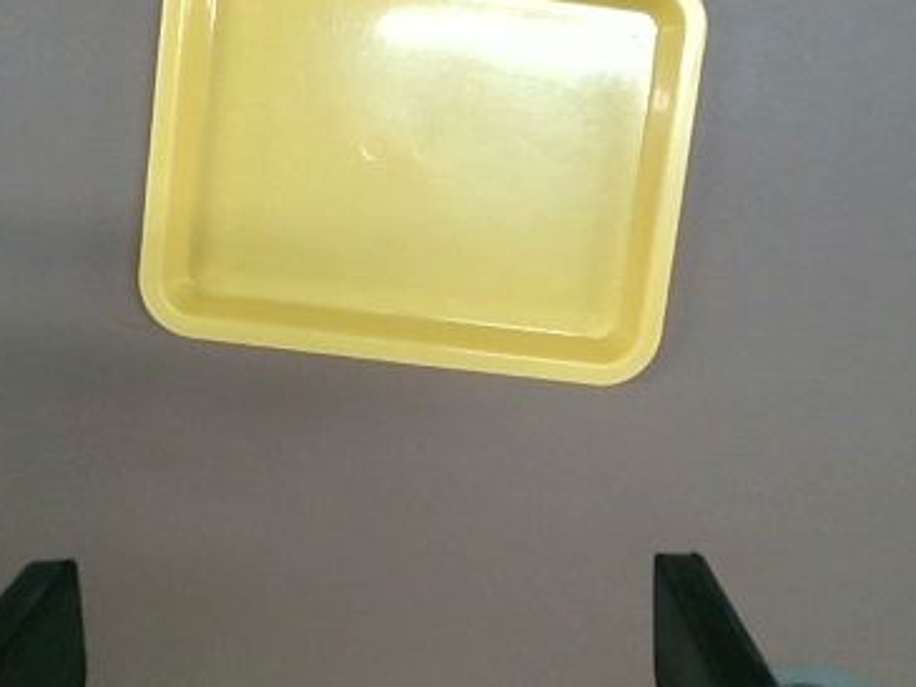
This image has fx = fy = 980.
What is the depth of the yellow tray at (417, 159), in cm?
60.8
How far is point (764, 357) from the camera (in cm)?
64.2
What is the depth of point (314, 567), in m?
0.660
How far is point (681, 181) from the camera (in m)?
0.606
